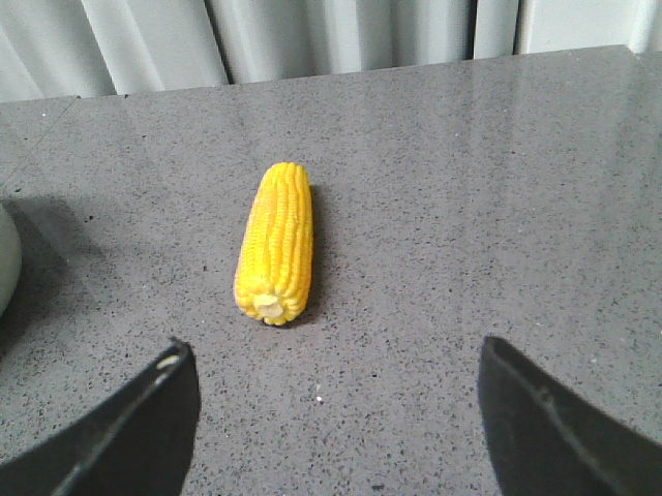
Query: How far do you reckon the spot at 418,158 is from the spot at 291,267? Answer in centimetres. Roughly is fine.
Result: The distance is about 21 cm.
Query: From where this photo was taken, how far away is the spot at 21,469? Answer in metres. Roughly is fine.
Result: Looks like 0.07 m.
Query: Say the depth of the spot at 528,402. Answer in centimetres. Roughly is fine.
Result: 8 cm.
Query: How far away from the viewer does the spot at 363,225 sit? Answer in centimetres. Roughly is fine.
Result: Close to 43 cm.
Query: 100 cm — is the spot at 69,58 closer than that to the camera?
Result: Yep
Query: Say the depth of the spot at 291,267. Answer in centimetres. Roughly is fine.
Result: The depth is 34 cm.
